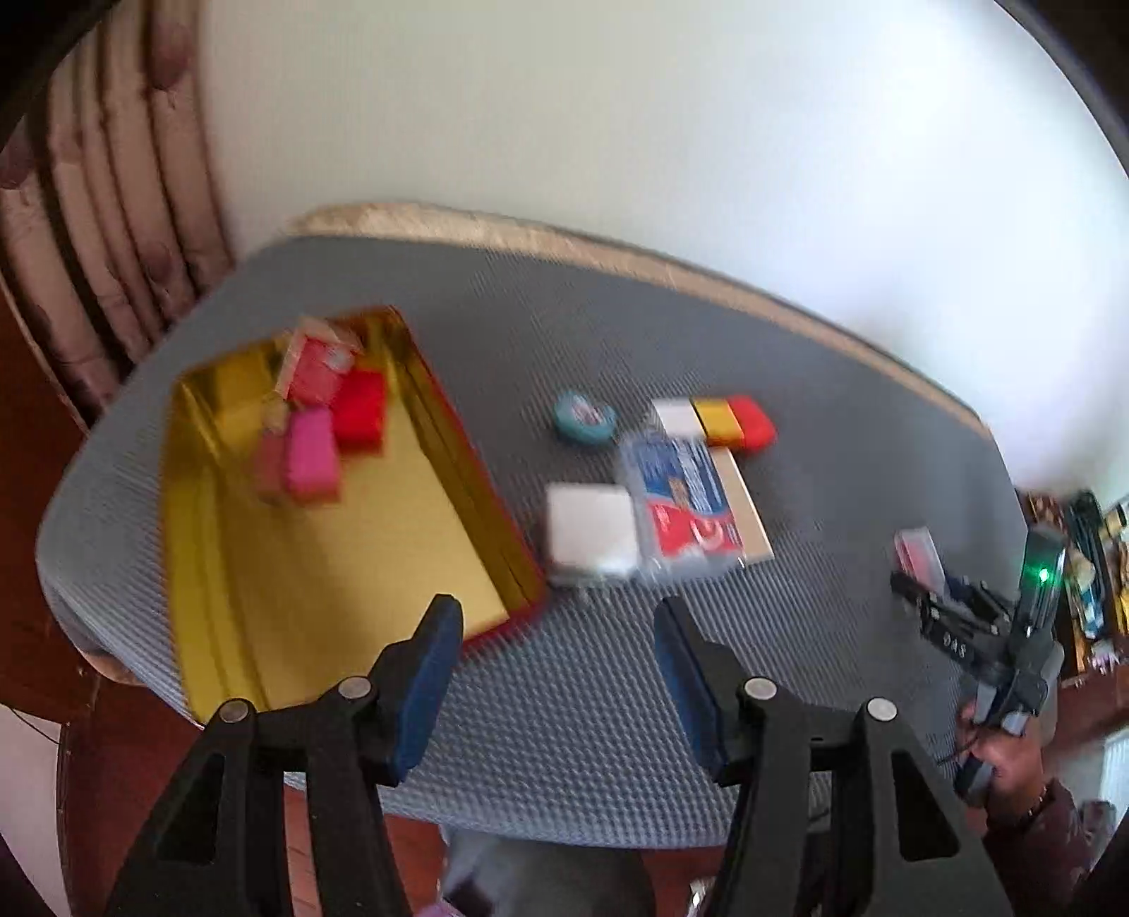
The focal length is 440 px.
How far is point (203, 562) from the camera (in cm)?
19.7
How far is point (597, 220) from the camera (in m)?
0.487
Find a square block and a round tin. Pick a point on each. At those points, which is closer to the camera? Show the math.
Square block: at (591, 526), depth ≈ 22.5 cm
Round tin: at (584, 418), depth ≈ 28.5 cm
Depths: 22.5 < 28.5
Answer: square block
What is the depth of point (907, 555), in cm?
28.4
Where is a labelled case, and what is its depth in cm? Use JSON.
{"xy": [681, 508], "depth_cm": 23.7}
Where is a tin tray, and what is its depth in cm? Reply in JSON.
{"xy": [487, 494], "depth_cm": 21.3}
